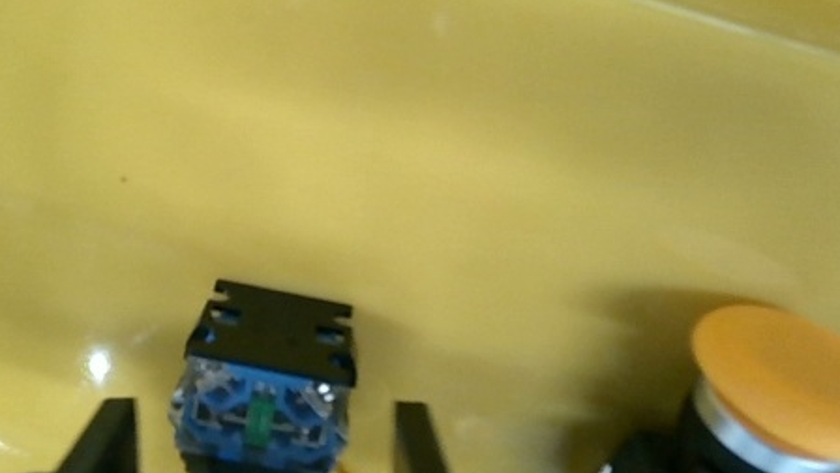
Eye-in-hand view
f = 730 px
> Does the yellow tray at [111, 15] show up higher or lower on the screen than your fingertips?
higher
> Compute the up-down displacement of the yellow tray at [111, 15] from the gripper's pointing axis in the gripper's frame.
up by 93 millimetres
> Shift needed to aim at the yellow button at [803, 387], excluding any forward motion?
right by 105 millimetres; up by 21 millimetres
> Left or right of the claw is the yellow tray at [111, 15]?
left
